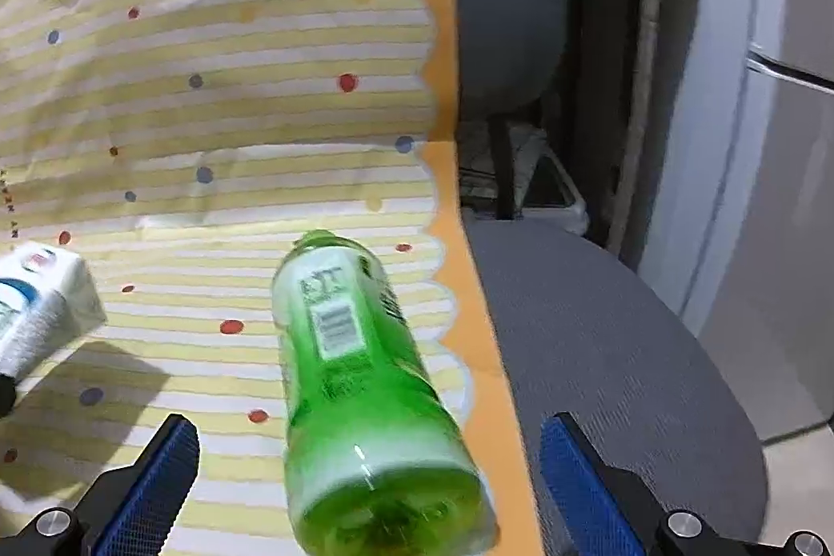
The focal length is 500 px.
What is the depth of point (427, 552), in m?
0.171
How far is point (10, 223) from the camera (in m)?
0.427
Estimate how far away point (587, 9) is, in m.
0.663
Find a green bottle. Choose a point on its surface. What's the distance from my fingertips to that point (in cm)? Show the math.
Where the fingertips would meet: at (370, 427), depth ≈ 12.9 cm
Green bottle: at (362, 386), depth ≈ 17.2 cm
Ahead = object depth - fingertip depth = 17.2 - 12.9 = 4.3 cm
Right of the fingertips ≈ -0.3 cm
Down from the fingertips ≈ -0.3 cm
Distance = √(ahead² + right² + down²) = √(4.3² + (-0.3)² + (-0.3)²) = 4.3 cm
